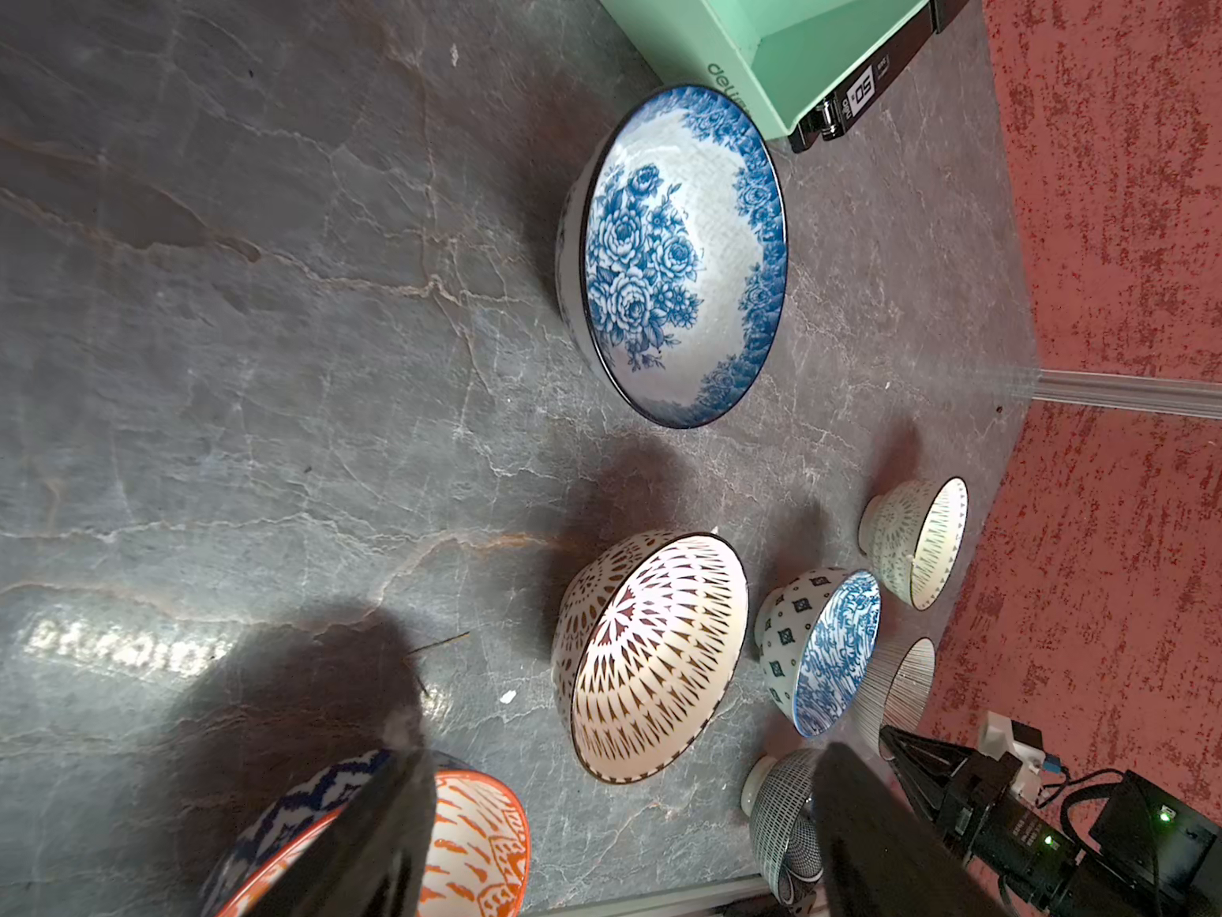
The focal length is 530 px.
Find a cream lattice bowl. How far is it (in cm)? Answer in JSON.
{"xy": [655, 603], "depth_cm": 29.3}
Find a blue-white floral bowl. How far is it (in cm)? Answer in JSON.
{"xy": [671, 228], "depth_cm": 25.0}
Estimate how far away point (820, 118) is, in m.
0.297
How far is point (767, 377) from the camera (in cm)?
34.9
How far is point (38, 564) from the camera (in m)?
0.144
